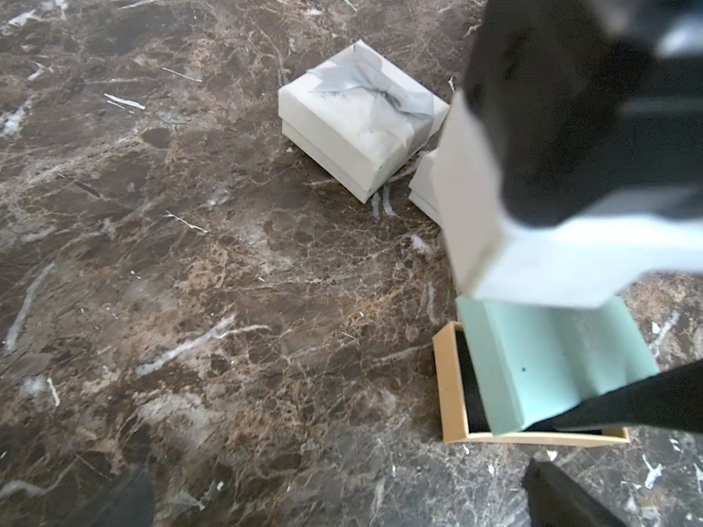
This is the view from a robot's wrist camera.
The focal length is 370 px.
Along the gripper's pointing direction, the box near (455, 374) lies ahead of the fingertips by sixty-seven millimetres.
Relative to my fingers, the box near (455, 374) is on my right.
